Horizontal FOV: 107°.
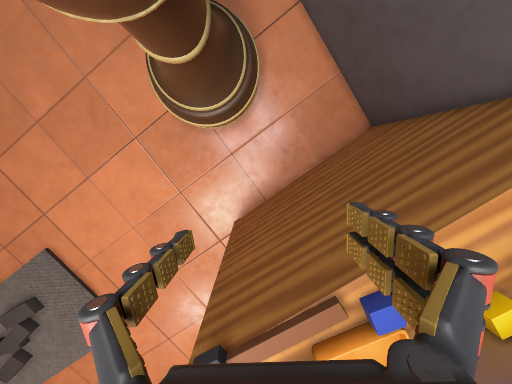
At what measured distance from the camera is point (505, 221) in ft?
0.978

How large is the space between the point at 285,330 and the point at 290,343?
0.028 metres

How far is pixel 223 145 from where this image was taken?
1.102 m

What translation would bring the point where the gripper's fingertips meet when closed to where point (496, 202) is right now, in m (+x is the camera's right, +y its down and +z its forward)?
(0.362, -0.020, 0.127)

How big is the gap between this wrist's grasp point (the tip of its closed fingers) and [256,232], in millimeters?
653

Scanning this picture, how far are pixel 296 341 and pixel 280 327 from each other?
0.034 metres

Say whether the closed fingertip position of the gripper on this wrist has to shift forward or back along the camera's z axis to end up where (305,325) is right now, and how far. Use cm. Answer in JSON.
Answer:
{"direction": "forward", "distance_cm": 15.5}

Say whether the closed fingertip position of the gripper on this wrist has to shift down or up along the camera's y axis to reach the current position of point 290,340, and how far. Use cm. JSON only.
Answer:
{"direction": "down", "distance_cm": 22.2}

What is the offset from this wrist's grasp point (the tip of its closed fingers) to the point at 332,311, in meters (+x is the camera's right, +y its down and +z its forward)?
(0.117, 0.163, 0.149)

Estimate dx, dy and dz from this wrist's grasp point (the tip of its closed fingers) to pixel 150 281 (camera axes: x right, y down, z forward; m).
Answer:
(-0.070, 0.015, -0.058)

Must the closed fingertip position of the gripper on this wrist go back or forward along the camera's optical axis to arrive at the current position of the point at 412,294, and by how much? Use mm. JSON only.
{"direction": "back", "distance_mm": 73}

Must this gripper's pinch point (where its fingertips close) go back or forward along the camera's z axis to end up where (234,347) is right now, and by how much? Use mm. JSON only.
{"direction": "forward", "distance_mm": 196}

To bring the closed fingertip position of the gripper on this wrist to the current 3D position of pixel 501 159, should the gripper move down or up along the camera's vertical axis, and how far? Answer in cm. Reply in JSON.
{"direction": "up", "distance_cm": 9.5}

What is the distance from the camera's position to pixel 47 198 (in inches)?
46.30

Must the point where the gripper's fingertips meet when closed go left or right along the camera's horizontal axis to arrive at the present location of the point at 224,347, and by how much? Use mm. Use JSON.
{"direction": "left", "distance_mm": 73}

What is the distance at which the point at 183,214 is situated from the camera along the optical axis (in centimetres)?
119.3

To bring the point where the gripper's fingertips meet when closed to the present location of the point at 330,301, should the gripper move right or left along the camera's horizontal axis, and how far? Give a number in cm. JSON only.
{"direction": "right", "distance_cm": 11.7}

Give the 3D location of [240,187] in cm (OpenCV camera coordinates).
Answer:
(-9.5, -2.8, 115.4)

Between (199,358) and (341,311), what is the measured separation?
0.272 meters

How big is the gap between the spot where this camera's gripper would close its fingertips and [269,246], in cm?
48.0
